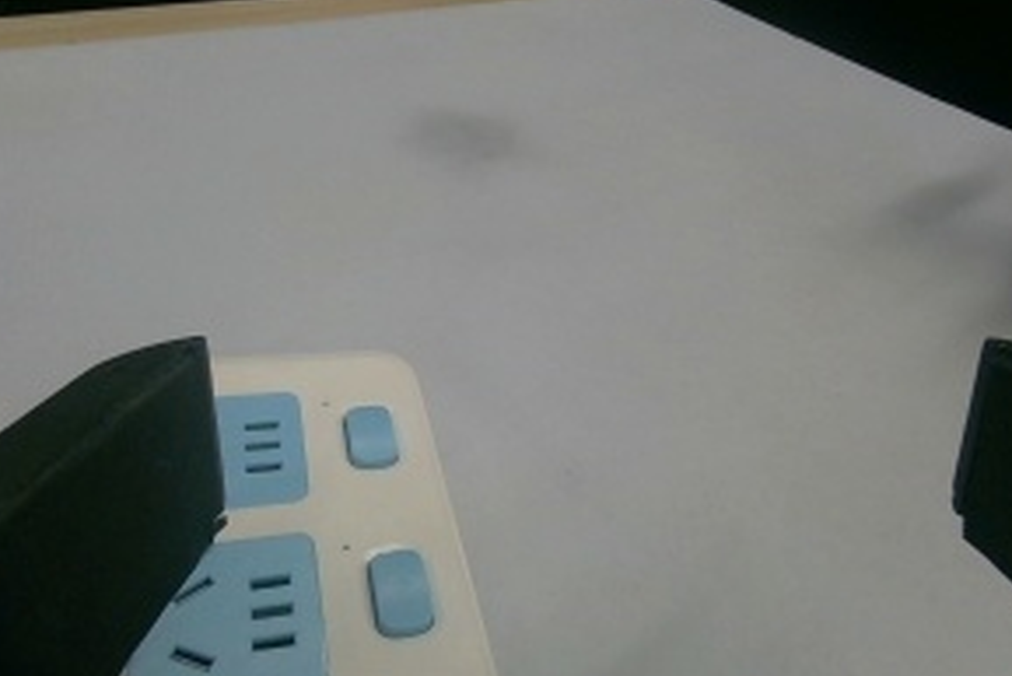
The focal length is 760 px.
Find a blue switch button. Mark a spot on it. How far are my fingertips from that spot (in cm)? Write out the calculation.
Where the fingertips would meet: pixel (583, 362), depth ≈ 11.4 cm
Blue switch button: pixel (397, 569), depth ≈ 16.1 cm
Ahead = object depth - fingertip depth = 16.1 - 11.4 = 4.7 cm
Right of the fingertips ≈ -3.5 cm
Down from the fingertips ≈ 4.7 cm
Total distance = sqrt(ahead^2 + right^2 + down^2) = sqrt(4.7^2 + (-3.5)^2 + 4.7^2) = 7.5 cm
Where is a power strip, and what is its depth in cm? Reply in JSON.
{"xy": [320, 635], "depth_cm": 14.8}
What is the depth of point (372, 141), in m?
0.36
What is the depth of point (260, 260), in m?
0.28
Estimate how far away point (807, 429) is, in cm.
26.2
